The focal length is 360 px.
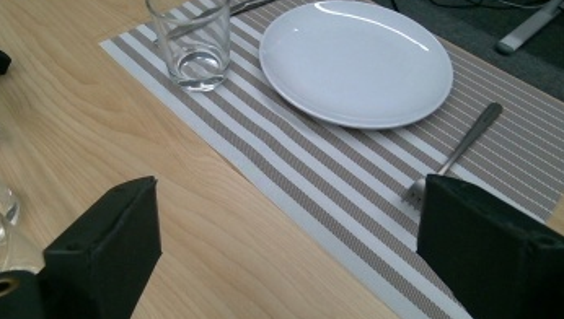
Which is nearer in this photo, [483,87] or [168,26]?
[168,26]

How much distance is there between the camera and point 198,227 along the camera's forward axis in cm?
27.6

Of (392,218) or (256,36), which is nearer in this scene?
(392,218)

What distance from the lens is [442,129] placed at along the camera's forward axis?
357 millimetres

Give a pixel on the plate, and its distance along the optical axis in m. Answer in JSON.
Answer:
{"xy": [356, 61], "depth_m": 0.398}

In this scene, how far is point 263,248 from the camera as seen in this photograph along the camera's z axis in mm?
271

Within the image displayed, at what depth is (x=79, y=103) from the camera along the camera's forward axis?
0.339 meters

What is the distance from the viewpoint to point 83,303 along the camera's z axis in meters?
0.061

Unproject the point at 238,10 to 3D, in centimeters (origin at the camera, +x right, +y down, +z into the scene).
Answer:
(-5.4, -18.4, 43.9)

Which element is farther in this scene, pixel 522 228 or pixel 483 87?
pixel 483 87

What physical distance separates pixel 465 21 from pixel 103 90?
1750mm

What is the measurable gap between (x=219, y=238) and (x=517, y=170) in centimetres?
27.6

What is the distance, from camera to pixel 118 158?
30.6cm

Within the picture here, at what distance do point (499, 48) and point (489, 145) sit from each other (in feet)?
4.792

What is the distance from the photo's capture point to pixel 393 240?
0.283 metres

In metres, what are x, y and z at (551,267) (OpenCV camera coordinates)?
(0.048, 0.019, 0.065)

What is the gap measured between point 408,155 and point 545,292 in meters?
0.278

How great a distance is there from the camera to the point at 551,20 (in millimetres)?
1691
